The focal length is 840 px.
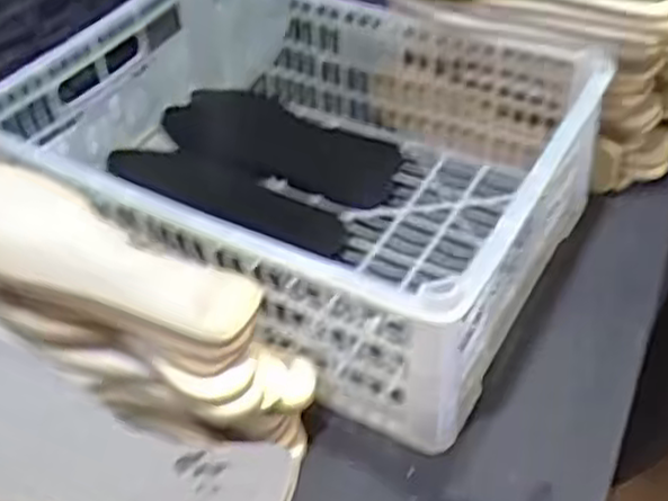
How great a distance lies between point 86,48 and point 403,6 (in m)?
0.29

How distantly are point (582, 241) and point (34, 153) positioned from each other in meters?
0.45

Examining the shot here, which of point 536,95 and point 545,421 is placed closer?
point 545,421

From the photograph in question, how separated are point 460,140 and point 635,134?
15.3cm

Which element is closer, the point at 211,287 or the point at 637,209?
the point at 211,287

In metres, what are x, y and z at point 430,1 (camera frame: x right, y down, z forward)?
(0.083, -0.213, 0.715)

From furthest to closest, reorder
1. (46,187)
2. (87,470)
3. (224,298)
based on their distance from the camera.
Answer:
(46,187) > (224,298) > (87,470)

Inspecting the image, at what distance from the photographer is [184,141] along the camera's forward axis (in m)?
0.84

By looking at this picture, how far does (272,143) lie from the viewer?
33.40 inches

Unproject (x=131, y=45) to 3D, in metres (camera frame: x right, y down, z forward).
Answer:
(-0.194, -0.196, 0.797)

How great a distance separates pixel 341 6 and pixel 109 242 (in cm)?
34.8

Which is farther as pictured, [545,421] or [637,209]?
[637,209]

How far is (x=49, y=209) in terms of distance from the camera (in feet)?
1.81

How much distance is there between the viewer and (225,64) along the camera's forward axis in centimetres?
86.0

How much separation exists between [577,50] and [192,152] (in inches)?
14.83

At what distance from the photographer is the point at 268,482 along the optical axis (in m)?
0.44

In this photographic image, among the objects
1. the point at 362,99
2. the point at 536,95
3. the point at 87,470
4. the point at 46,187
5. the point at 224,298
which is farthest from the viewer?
the point at 362,99

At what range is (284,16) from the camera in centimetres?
80.7

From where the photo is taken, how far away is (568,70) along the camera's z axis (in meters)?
0.69

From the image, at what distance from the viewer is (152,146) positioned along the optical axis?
2.707 ft

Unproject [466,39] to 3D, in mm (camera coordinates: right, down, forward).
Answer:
(114, -181, 717)

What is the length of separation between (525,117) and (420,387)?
0.30m

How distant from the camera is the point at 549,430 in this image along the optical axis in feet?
1.96
